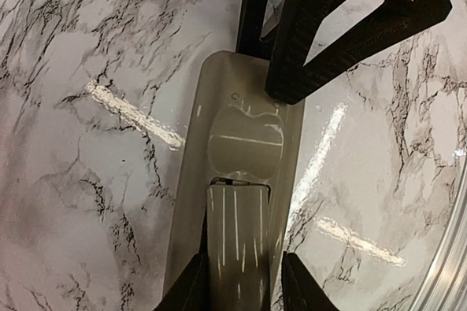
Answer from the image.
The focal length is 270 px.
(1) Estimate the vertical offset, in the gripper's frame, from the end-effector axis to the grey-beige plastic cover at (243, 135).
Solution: Shift 1.7 inches up.
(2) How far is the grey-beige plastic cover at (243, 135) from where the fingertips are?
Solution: Something like 2.0 inches.
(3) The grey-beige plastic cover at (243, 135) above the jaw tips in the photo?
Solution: Yes.
